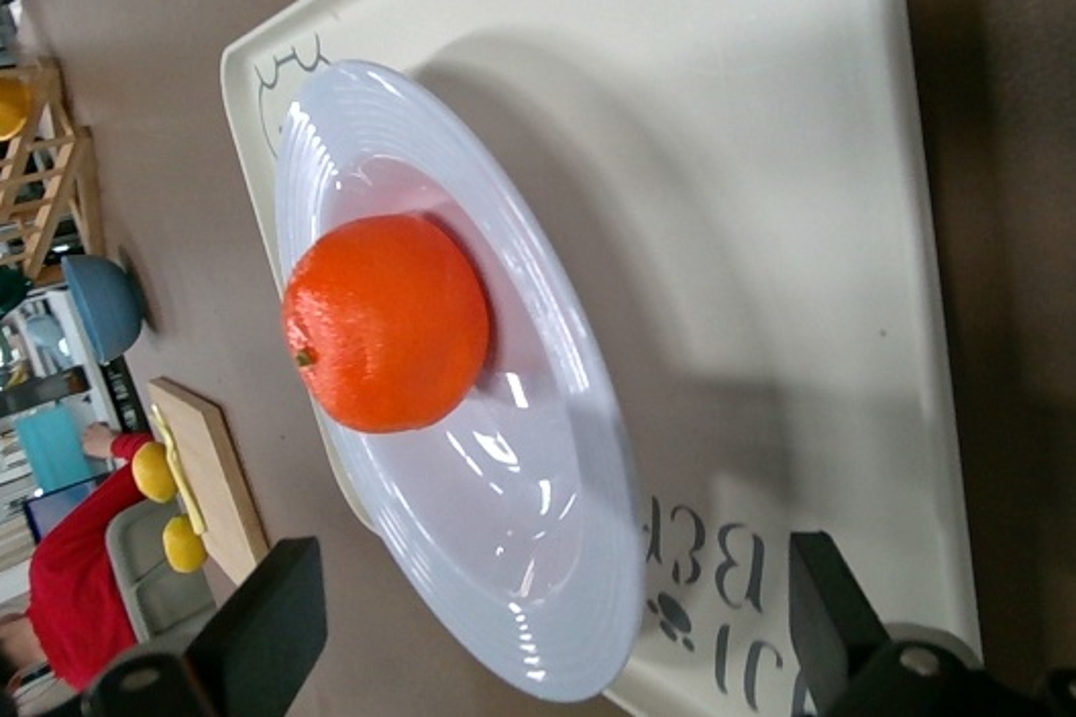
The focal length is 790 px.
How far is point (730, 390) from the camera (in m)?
0.20
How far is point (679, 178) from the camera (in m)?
0.20
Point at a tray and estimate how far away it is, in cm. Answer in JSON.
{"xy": [657, 11], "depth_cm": 18.5}
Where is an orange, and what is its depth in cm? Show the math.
Pixel: (386, 300)
Opposite edges: (347, 225), (431, 422)
Size in the image = sqrt((431 - 347)^2 + (422 - 225)^2) = 214 px
True size ≈ 7.1 cm
Depth = focal length * true size / size in the image = 790 * 7.1 / 214 = 26.2 cm
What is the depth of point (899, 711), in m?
0.09
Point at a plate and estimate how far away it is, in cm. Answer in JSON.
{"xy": [504, 508], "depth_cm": 31.9}
